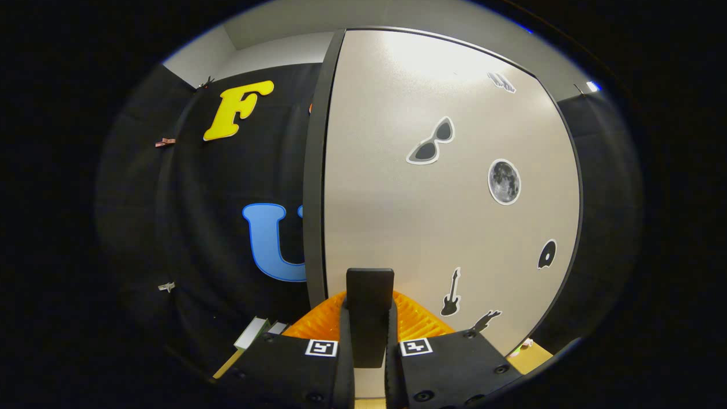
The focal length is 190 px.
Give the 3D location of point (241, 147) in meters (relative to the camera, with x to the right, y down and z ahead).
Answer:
(-0.446, -0.241, 0.561)

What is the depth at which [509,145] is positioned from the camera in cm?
14.0

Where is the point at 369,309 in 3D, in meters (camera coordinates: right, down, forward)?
(0.003, 0.076, 0.102)

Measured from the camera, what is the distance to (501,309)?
5.55 inches

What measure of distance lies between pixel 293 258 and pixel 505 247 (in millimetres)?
588

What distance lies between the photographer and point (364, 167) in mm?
140

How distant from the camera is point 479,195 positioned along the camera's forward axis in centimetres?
14.0

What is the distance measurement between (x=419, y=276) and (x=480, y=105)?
0.653 ft

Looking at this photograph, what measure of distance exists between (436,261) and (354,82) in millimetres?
195

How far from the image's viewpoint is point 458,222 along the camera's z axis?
0.140 metres

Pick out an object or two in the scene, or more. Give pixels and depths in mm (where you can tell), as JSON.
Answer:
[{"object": "white box", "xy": [251, 333], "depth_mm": 269}, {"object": "pale stickered cabinet door", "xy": [400, 198], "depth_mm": 140}, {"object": "wooden tabletop", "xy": [530, 361]}, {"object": "cabinet door handle", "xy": [369, 296], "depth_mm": 104}]

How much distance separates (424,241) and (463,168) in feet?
0.254

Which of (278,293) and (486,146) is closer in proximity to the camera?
(486,146)

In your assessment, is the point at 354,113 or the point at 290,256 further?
the point at 290,256

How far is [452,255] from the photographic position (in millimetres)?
140

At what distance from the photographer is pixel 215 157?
0.539 meters

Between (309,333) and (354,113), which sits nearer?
(309,333)

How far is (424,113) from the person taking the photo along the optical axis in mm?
140
